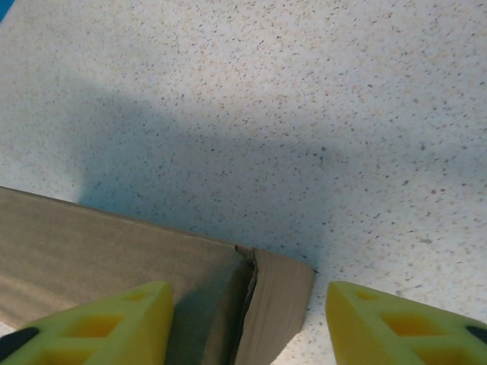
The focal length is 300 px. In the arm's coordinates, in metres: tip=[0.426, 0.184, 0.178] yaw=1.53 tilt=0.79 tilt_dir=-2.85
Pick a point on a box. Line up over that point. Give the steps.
Box: pixel (68, 255)
Where the gripper would land: (257, 293)
Gap right in the image: about -0.084 m
Gap up in the image: about 0.015 m
Image right, in the arm's axes = (cos(yaw), sin(yaw)) = (cos(1.53), sin(1.53)) = (0.041, 0.999)
Image up, in the arm's axes = (-sin(yaw), cos(yaw)) = (-0.999, 0.041)
Move = gap right * image right + gap up * image up = -0.084 * (0.041, 0.999) + 0.015 * (-0.999, 0.041) = (-0.018, -0.083) m
New position = tip + move = (0.426, 0.184) + (-0.018, -0.083) = (0.408, 0.101) m
Distance to move = sqrt((-0.018)^2 + (-0.083)^2) = 0.085 m
Lined up before moving (within 0.02 m)? 0.085 >= 0.02, so no
